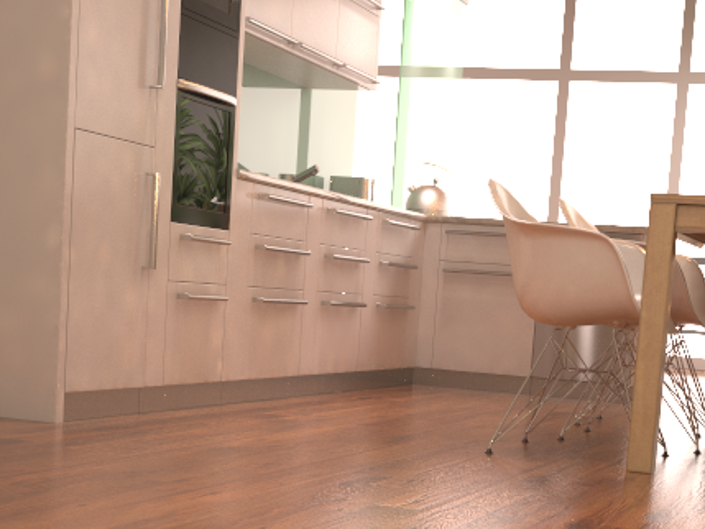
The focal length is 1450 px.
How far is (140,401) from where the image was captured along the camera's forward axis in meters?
5.03

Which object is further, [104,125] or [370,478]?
[104,125]

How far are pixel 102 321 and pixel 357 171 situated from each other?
8787 mm

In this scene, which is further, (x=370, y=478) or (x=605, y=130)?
(x=605, y=130)

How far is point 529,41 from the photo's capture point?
1292 cm

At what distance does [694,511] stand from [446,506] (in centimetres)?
64

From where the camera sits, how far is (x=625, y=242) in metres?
4.90

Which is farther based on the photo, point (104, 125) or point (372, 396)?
point (372, 396)

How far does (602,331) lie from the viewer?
24.3ft

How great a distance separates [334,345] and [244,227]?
1126mm

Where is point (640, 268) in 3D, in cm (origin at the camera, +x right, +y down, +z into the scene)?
(96, 1, 486)

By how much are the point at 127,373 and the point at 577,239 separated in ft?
5.21

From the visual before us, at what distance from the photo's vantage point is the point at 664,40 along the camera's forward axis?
41.0ft

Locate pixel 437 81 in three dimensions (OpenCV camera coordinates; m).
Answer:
(0.59, -1.23, 10.22)

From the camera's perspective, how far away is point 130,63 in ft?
16.0

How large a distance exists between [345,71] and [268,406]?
2.37 m

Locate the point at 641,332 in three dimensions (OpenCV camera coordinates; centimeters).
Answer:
(84, 20, 422)

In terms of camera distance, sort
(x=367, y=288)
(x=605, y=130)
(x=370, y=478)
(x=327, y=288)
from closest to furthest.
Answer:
(x=370, y=478), (x=327, y=288), (x=367, y=288), (x=605, y=130)

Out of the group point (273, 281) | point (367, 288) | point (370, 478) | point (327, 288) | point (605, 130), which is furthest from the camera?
point (605, 130)

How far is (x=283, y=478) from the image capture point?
11.6 feet

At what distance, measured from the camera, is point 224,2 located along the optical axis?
5.49 meters

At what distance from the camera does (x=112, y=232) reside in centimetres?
479

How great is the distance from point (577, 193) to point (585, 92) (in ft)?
2.77
